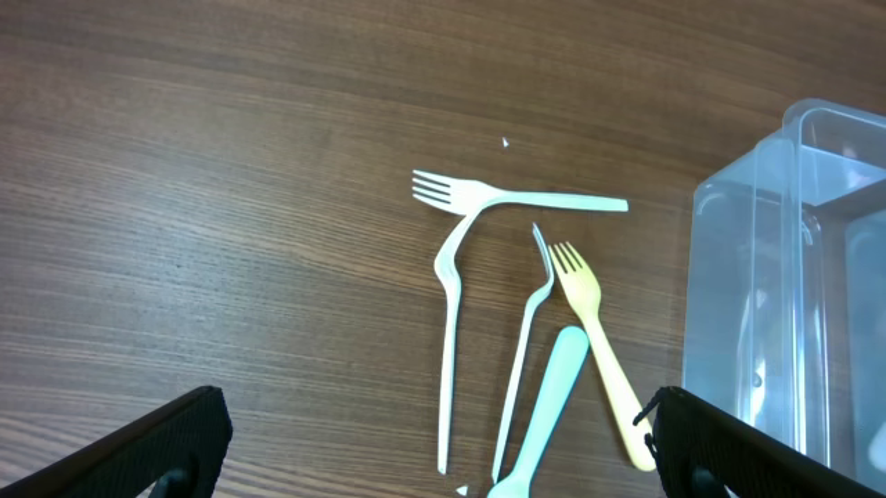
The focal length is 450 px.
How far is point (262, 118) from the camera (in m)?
0.32
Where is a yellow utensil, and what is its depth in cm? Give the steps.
Pixel: (576, 277)
Edge pixels: (563, 244), (652, 469)
Size in pixels = sqrt((652 - 563)**2 + (469 - 244)**2) = 242 px
Physical size ~ 16.0 cm
Distance = focal length * physical size / size in pixels = 450 * 16.0 / 242 = 29.8 cm
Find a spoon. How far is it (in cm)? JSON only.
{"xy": [571, 346], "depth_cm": 30.5}
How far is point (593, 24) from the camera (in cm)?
38.7
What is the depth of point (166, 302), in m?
0.28
